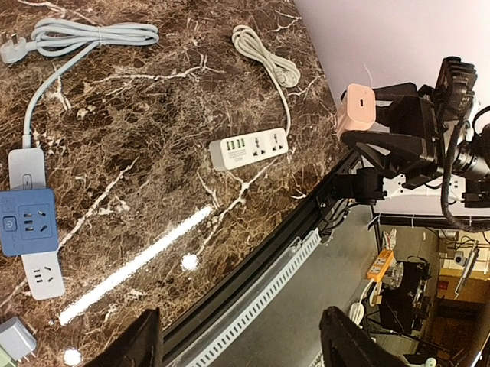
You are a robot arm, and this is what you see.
### Should an alarm that triggers when the blue cube socket at pixel <27, 228> is right of the gripper in the camera view stay silent?
Yes.

### Sideways bump of the blue cube socket at pixel <27, 228> with the gripper: leading edge is right or left, camera view?
Left.

### In 'the white power strip at pixel <233, 152> is ___ the camera than the blue cube socket at pixel <27, 228>', which phrase, closer to or farther from, would make the sentence wrong?
Closer to.

